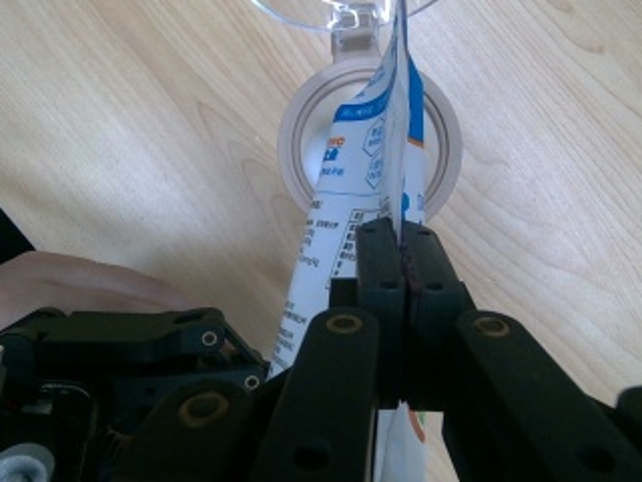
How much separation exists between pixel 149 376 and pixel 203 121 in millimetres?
182

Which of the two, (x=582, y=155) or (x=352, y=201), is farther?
(x=582, y=155)

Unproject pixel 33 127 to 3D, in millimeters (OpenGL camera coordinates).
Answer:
(-181, 72, -289)

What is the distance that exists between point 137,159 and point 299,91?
147 millimetres

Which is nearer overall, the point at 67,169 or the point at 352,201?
the point at 352,201

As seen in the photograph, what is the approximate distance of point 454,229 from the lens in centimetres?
27.5

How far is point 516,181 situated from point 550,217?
33 mm

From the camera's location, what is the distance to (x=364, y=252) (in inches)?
3.79

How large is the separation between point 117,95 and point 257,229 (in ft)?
0.401

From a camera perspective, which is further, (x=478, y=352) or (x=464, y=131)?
(x=464, y=131)

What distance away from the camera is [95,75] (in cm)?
28.5

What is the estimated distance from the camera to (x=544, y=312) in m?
0.273

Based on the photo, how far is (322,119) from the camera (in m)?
0.189

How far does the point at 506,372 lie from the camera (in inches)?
2.39

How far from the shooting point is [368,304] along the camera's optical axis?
81 mm

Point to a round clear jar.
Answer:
[297, 151]

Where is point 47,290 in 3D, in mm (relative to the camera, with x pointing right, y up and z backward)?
(-106, -19, -179)

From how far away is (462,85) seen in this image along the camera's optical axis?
0.890 feet
